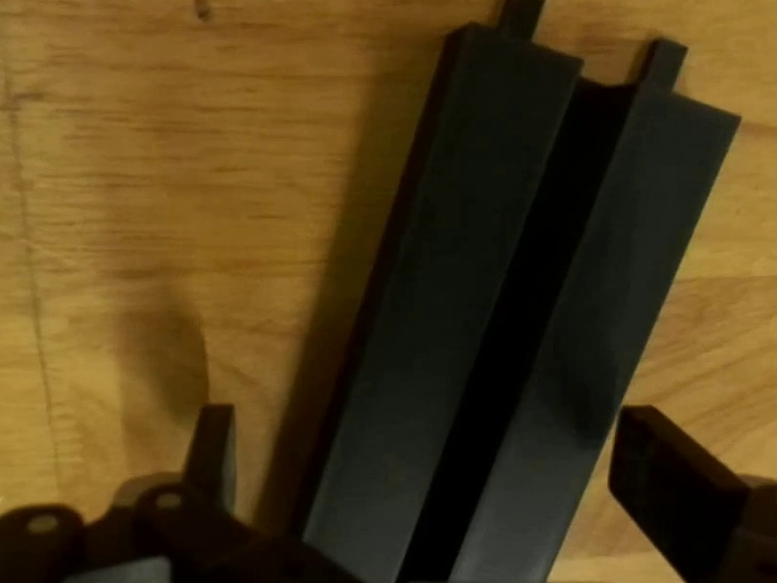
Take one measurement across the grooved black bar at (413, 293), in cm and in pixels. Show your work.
True span ≈ 2.8 cm
Endpoints: (370, 278), (488, 321)
Span in pixels = √((488 - 370)² + (321 - 278)²) = 126 px
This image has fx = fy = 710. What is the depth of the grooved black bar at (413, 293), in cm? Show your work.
Distance = focal length × true span / span in pixels = 710 × 2.8 / 126 = 15.8 cm
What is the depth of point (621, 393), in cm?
16.7
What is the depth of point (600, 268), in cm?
15.7
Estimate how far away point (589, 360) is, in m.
0.163
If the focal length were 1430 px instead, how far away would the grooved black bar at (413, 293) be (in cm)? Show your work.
Distance = focal length × true span / span in pixels = 1430 × 2.8 / 126 = 31.8 cm
